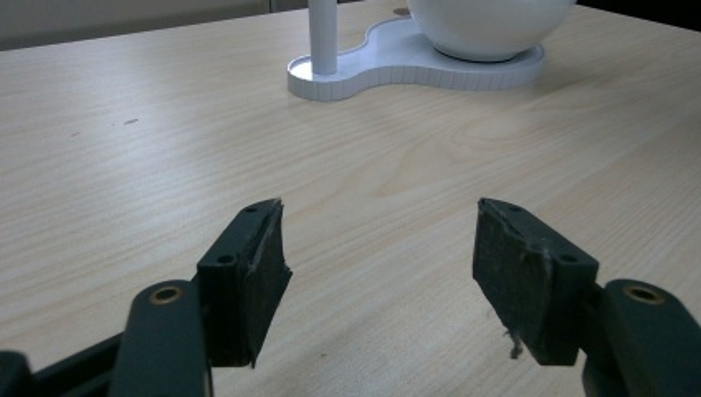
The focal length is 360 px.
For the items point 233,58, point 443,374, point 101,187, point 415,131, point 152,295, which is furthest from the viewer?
point 233,58

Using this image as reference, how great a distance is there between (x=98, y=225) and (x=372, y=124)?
167 mm

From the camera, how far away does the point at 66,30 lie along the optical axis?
124.4cm

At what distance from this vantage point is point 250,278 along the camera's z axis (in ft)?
0.24

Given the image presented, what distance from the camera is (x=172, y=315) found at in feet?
0.20

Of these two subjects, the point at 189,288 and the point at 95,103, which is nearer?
the point at 189,288

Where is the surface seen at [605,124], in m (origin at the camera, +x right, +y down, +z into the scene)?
(0.184, -0.053, 0.256)

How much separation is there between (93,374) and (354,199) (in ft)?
0.45

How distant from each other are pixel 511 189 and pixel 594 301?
0.451ft

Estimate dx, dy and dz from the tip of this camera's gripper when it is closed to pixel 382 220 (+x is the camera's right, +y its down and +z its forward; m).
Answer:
(0.006, 0.003, 0.062)

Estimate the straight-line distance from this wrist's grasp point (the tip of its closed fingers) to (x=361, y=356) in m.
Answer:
0.05

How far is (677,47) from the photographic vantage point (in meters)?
0.39

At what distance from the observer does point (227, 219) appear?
0.568 feet

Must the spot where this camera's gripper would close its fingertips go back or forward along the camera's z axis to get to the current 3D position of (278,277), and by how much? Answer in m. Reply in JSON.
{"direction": "back", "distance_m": 0.019}

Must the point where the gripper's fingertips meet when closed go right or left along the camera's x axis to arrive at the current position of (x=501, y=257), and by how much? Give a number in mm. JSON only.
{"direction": "right", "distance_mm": 27}

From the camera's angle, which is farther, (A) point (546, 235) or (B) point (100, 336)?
(B) point (100, 336)

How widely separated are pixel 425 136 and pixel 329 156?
67mm

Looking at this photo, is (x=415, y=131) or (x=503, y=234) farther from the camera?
(x=415, y=131)

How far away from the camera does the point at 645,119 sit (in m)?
0.26

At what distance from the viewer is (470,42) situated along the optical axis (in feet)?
0.92

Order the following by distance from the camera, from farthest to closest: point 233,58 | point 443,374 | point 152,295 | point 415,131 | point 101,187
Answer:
point 233,58
point 415,131
point 101,187
point 443,374
point 152,295

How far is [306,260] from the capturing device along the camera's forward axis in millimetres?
156

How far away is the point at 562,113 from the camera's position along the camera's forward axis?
267 millimetres

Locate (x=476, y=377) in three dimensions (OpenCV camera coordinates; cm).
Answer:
(4.3, 6.1, 12.1)

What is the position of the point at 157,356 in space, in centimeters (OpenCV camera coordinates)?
(-2.8, 2.3, 5.2)

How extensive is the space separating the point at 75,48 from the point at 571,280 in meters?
0.44

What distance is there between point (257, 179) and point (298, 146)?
0.04 m
